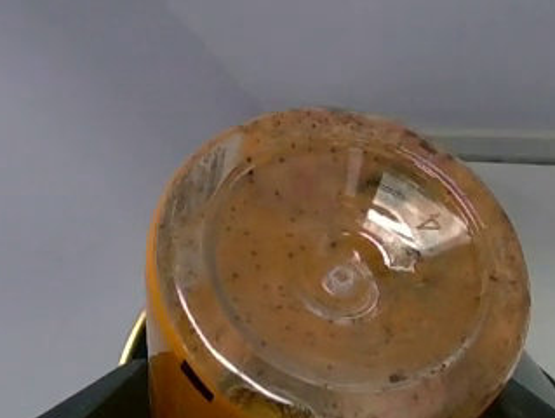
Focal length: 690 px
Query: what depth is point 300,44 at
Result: Somewhere near 73 cm.
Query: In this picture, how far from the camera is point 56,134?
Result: Around 67 cm.
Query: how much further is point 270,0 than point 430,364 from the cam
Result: My estimate is 58 cm.
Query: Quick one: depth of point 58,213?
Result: The depth is 67 cm.
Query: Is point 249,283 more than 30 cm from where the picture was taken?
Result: no
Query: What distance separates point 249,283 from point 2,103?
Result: Around 58 cm.
